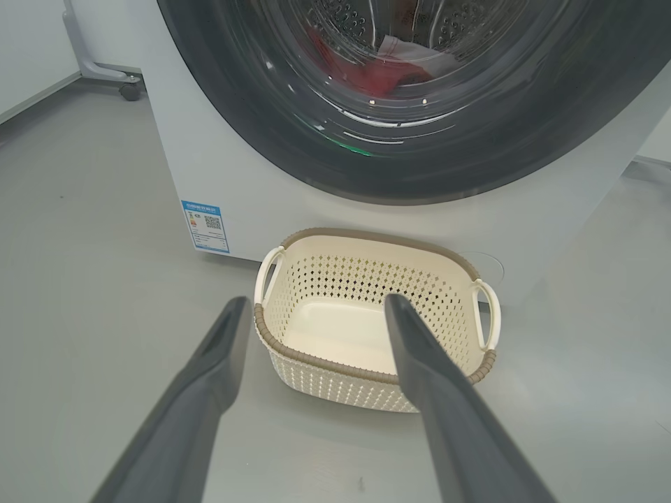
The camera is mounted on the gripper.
Comparing how far the surface at (353, 259) and the surface at (333, 76) are from the camera, the farther is the surface at (353, 259).
Comparing how far the surface at (482, 185) and the surface at (136, 201) are from the camera, the farther is the surface at (136, 201).
Comparing how far the surface at (112, 75) and the surface at (284, 369) are from the camera, the farther is the surface at (112, 75).
The image puts the surface at (358, 154) at a depth of 16.0 inches.
